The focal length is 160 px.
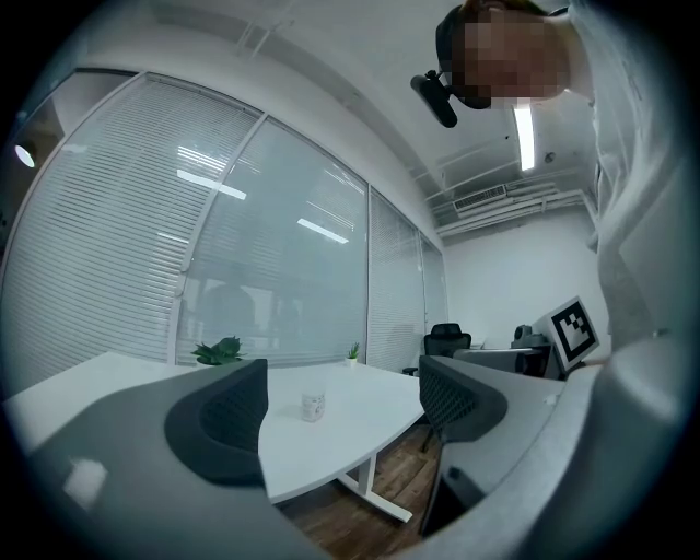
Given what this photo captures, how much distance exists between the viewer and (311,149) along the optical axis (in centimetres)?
100.9

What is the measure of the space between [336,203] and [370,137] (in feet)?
4.506

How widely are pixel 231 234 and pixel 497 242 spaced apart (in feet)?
11.184

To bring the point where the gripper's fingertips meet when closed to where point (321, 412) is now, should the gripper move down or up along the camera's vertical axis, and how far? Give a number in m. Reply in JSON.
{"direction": "down", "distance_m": 0.262}

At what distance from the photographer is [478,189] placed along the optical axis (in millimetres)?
2206

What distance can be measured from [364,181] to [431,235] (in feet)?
5.037

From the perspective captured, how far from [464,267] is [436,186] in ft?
4.813

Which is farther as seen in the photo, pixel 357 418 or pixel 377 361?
pixel 377 361

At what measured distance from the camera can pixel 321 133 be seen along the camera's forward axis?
3.529 feet

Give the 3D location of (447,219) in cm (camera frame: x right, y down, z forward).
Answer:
(184.2, -110.3, 270.1)

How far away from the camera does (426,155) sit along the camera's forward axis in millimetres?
1858

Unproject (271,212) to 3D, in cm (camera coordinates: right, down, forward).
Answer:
(-39.1, -33.8, 77.0)

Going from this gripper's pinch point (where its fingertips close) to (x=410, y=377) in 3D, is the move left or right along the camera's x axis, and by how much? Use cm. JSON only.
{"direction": "right", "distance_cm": 26.4}

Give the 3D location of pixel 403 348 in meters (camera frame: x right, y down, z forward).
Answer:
(0.480, 0.615, 1.354)

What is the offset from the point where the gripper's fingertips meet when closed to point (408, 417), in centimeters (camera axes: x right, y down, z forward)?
(14.0, 28.9, 21.4)

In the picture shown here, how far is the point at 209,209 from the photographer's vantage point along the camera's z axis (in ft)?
1.832

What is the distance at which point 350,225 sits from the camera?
3.798 ft

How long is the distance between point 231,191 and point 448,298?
306.5 cm

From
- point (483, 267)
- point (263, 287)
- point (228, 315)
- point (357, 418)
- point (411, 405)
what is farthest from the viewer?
point (483, 267)

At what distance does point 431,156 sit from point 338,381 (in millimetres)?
2735

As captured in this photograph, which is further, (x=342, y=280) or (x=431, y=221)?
(x=431, y=221)

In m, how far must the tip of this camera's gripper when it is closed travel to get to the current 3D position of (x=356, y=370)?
0.754

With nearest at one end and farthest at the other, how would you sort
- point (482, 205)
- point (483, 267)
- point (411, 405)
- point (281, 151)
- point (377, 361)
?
point (411, 405) → point (281, 151) → point (377, 361) → point (482, 205) → point (483, 267)

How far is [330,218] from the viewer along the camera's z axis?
3.414 ft

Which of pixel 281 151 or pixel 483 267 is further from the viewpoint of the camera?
pixel 483 267

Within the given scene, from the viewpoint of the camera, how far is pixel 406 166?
2196mm

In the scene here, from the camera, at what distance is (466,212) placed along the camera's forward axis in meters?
2.179
